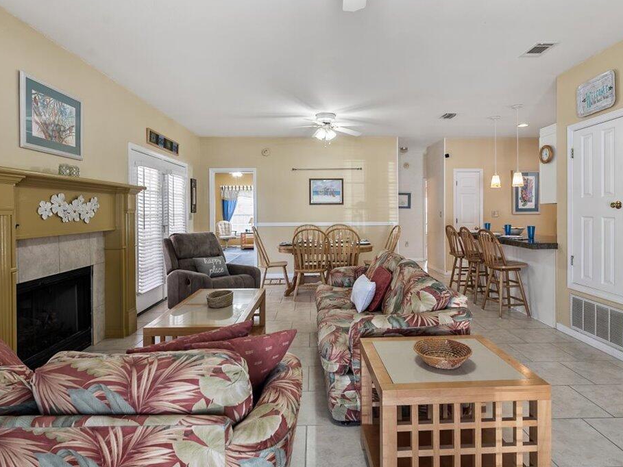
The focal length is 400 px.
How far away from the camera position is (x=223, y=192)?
12.8 m

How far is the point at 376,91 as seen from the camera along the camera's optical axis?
14.8 feet

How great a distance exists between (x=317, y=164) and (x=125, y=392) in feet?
21.5

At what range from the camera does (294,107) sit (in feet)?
16.8

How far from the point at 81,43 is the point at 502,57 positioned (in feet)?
11.7

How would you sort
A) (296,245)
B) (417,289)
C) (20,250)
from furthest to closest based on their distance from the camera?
(296,245) > (20,250) > (417,289)

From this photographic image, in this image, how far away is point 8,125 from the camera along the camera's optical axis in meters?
2.83

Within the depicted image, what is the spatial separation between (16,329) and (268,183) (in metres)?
5.02

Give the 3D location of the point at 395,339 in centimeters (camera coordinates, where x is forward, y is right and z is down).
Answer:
(198, 42, 53)

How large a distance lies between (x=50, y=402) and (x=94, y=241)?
3246 millimetres

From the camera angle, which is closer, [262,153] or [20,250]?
[20,250]

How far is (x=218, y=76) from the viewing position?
4.05 metres

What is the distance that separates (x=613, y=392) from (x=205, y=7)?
3.72 m

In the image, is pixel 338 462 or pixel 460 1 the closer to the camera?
pixel 338 462

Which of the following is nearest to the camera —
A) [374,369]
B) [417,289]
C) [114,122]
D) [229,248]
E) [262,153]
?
[374,369]

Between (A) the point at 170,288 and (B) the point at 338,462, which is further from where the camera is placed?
(A) the point at 170,288

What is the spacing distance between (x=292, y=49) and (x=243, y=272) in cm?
267

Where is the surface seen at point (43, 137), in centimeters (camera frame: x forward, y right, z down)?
(318, -206, -74)

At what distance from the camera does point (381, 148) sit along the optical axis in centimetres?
724

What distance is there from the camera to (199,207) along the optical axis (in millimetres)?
7182

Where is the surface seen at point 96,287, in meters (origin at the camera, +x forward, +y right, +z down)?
(3.86, -2.03, 0.52)

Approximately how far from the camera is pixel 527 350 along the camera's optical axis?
3.36 metres

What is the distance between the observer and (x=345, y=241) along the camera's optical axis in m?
5.78
